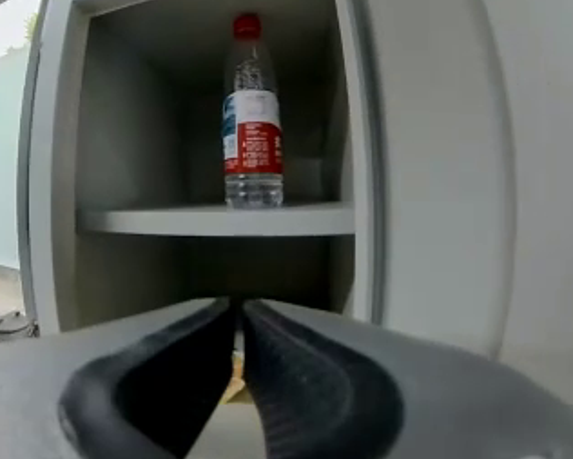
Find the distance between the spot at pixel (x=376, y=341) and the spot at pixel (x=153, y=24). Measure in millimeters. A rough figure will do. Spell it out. three hundred seventy-two millimetres
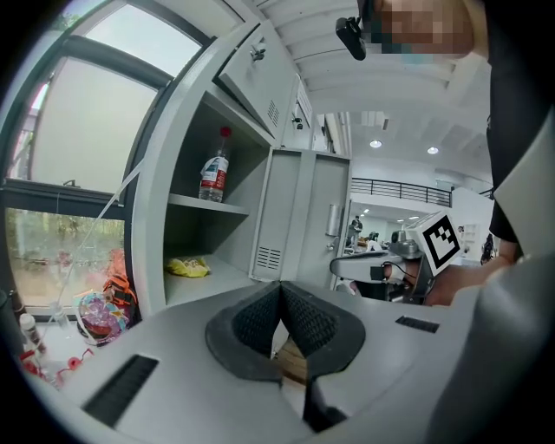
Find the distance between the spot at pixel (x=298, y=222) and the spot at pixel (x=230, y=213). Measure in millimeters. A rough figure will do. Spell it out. two hundred sixty-six millimetres
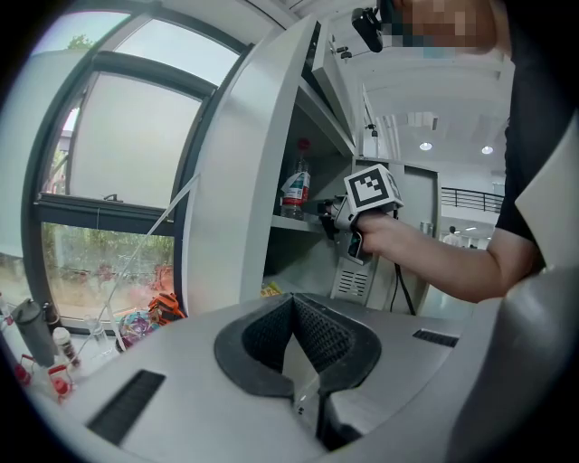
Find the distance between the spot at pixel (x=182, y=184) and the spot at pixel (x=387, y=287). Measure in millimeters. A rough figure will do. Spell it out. nine hundred fifty-six millimetres
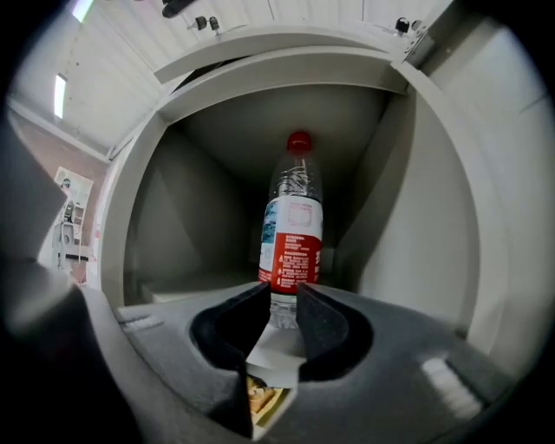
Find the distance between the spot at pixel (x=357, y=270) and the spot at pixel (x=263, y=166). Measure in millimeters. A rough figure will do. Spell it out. two hundred sixty-seven millimetres
